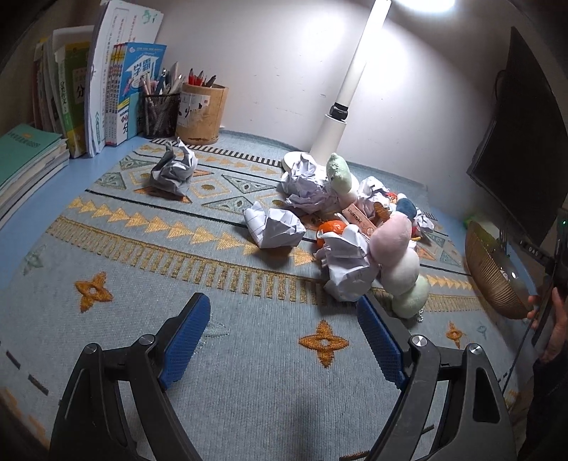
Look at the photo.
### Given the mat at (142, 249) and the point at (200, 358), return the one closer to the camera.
point at (200, 358)

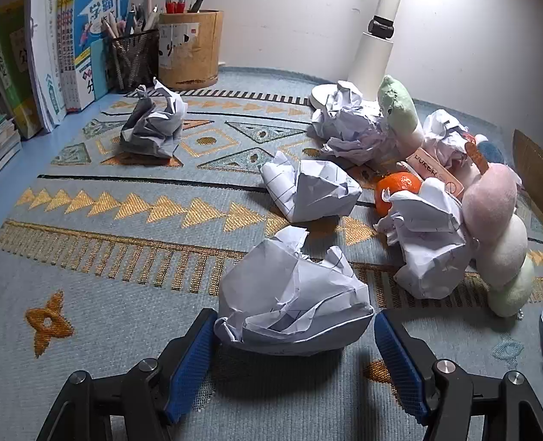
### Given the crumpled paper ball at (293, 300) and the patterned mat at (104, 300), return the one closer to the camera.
crumpled paper ball

